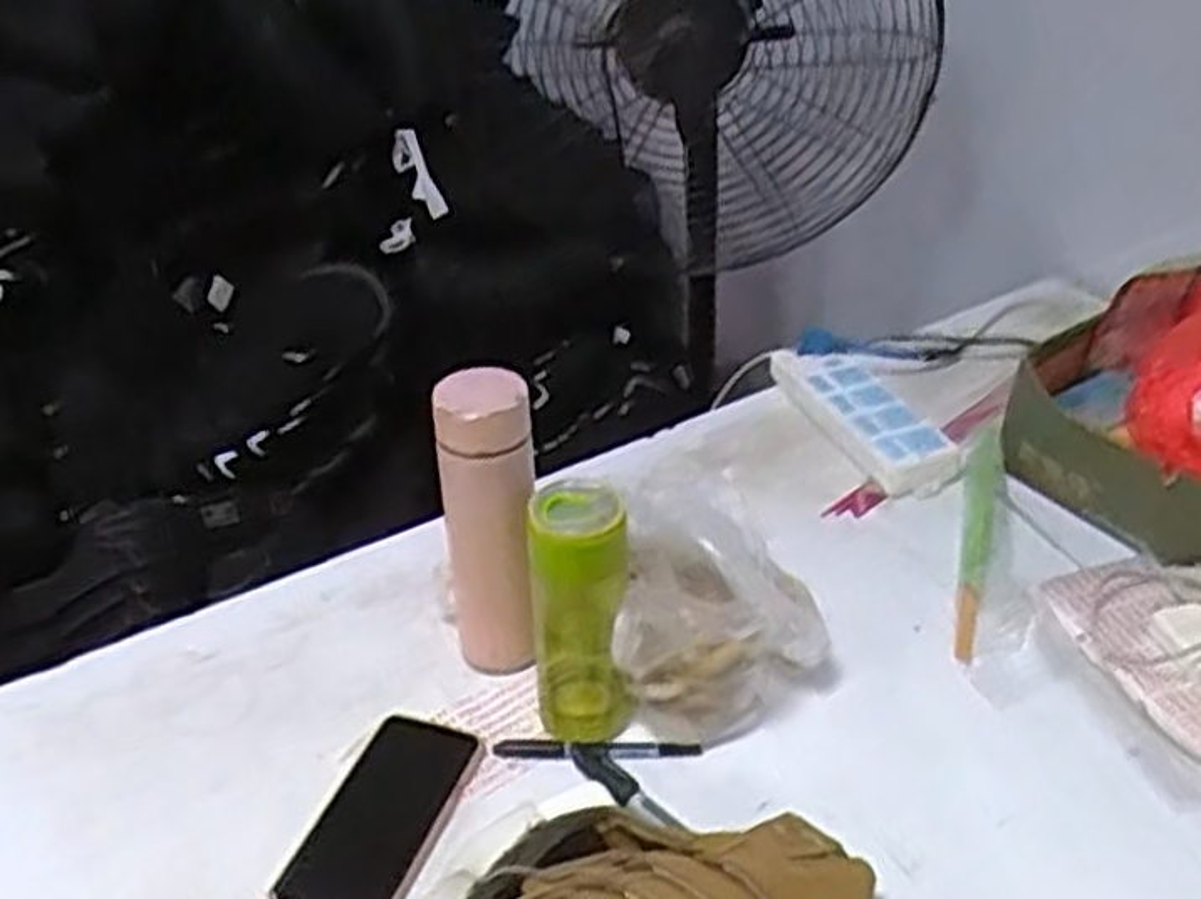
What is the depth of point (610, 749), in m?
0.843
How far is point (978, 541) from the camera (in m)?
1.047
